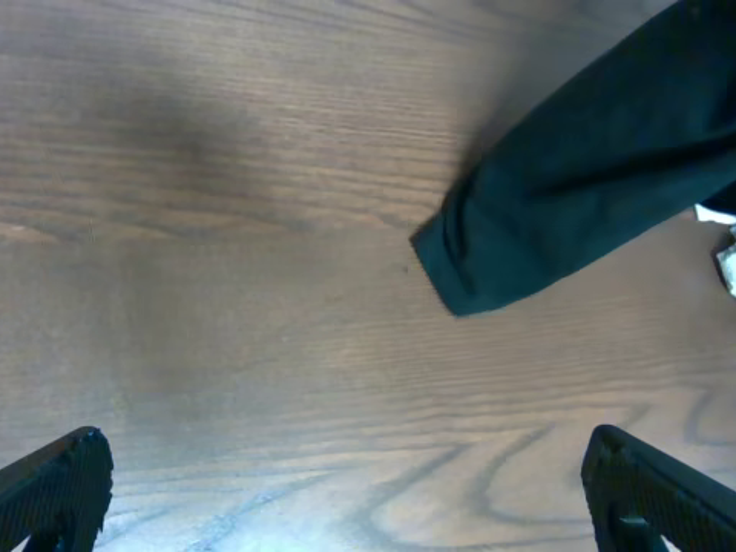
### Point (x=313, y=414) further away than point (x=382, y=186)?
no

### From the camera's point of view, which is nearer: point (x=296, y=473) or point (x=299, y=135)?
point (x=296, y=473)

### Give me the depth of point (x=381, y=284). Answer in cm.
approximately 40cm

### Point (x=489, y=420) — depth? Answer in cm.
approximately 41cm

